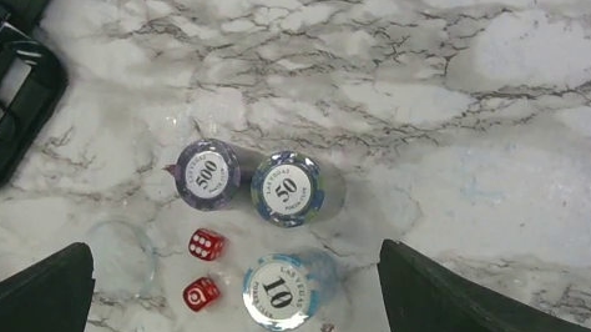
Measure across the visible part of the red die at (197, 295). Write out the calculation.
Physical span ≈ 2.3 cm
Endpoints: (186, 303), (215, 283)
Apparent span = √((215 - 186)² + (303 - 283)²) = 35 px
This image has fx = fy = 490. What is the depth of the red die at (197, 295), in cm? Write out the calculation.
Distance = focal length · physical span / apparent span = 490 · 2.3 / 35 = 32.2 cm
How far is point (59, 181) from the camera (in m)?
0.388
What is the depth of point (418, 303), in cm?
11.3
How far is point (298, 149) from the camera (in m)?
0.320
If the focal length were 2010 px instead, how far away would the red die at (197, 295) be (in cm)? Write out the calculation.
Distance = focal length · physical span / apparent span = 2010 · 2.3 / 35 = 132.1 cm
